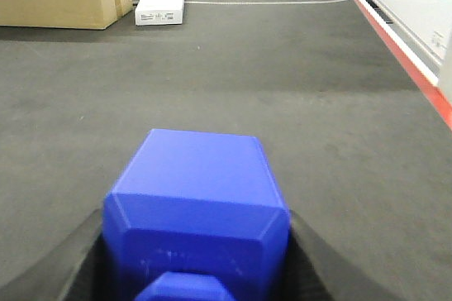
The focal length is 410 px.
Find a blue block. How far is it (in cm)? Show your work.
Pixel: (194, 206)
Edges: (103, 236), (285, 241)
Size in the image = sqrt((285 - 103)^2 + (241 - 236)^2) = 182 px
True size: about 4.5 cm
Depth = focal length * true size / size in the image = 410 * 4.5 / 182 = 10.1 cm
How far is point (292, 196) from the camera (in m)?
0.519
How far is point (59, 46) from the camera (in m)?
1.081
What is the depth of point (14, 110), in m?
0.764
